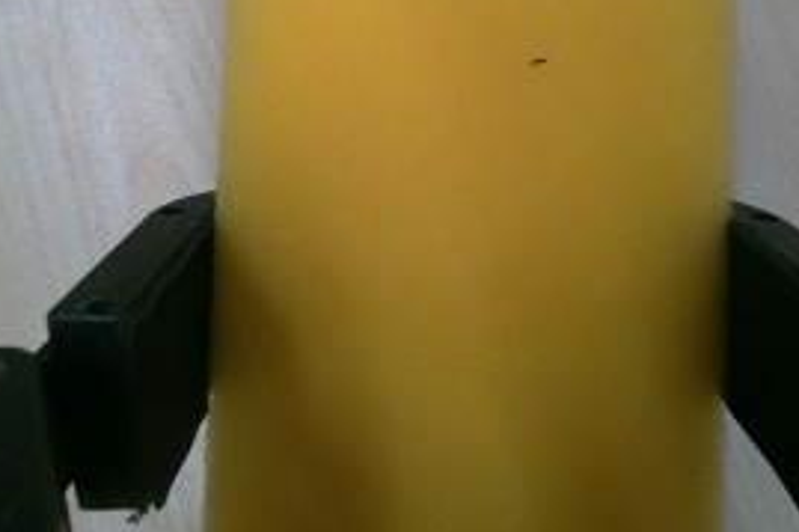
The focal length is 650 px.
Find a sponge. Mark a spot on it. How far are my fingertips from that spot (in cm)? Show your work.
Where the fingertips would meet: at (441, 230), depth ≈ 11.2 cm
Sponge: at (476, 194), depth ≈ 7.3 cm
Forward = object depth − fingertip depth = 7.3 − 11.2 = -3.9 cm
Right of the fingertips ≈ 0.1 cm
Down from the fingertips ≈ -0.7 cm
Straight-line distance = √(forward² + right² + down²) = √((-3.9)² + 0.1² + (-0.7)²) = 4.0 cm
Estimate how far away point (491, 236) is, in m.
0.073
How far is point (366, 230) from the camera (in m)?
0.073
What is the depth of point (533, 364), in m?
0.074
